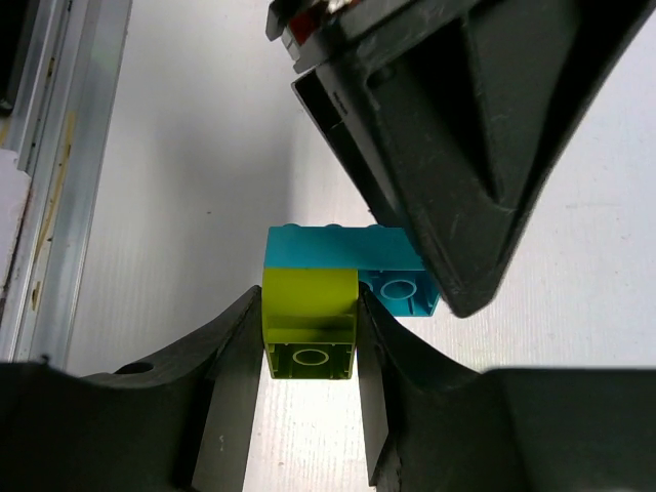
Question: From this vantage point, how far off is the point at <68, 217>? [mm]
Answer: around 260mm

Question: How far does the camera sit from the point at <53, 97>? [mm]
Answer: around 277mm

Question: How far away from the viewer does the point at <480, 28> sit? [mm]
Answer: around 80mm

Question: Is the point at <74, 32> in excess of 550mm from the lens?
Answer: no

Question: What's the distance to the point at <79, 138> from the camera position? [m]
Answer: around 0.271m

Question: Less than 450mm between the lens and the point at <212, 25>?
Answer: yes

